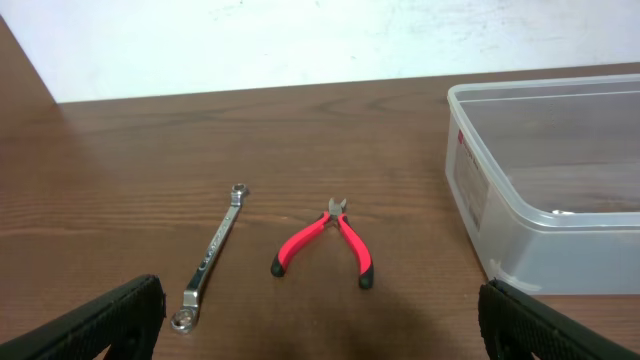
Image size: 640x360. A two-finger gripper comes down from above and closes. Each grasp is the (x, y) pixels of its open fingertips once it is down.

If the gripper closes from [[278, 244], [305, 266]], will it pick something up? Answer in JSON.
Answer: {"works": true}

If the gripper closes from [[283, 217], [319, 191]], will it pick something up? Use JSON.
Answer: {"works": false, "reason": "misses"}

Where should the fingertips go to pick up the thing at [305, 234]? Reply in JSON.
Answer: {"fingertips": [[329, 259], [370, 229]]}

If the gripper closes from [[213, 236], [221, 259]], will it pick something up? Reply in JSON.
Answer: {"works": false, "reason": "slips"}

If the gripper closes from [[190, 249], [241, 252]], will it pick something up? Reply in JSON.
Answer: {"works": true}

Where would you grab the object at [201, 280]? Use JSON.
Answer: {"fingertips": [[201, 247], [233, 248]]}

